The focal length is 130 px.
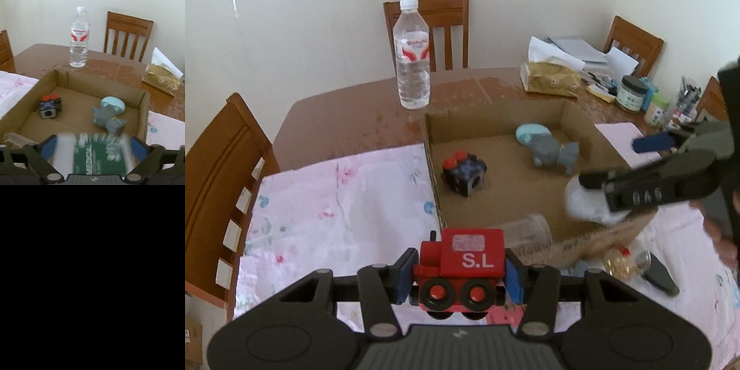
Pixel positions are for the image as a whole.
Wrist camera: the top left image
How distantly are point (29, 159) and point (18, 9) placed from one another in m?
1.744

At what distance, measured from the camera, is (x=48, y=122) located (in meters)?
0.284

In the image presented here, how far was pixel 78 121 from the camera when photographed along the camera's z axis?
0.298 meters

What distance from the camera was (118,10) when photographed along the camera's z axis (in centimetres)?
99.6

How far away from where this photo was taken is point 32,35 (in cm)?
138.3

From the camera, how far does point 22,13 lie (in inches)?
47.99

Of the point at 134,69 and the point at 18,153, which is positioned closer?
the point at 18,153

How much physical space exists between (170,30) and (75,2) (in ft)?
2.893

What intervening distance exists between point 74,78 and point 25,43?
1.498 meters

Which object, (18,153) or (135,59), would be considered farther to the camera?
(135,59)

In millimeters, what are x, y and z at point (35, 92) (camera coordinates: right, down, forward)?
(-131, -3, 294)

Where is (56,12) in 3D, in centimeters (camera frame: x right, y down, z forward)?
(-35.1, -80.8, 114.1)

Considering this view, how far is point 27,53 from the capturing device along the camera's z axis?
58.7 cm

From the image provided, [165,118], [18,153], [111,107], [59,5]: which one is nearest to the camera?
[18,153]

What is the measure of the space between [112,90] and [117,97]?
0.078 feet

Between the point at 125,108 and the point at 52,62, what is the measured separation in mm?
345

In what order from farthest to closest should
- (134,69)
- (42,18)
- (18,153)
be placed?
(42,18)
(134,69)
(18,153)

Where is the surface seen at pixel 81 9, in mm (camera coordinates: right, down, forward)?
(-35, -264, 372)

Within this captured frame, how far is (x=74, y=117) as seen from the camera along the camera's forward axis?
306 millimetres

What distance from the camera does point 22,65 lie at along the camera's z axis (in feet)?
1.627

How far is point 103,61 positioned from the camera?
0.548 meters

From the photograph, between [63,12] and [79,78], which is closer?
[79,78]

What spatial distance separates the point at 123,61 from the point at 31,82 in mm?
382
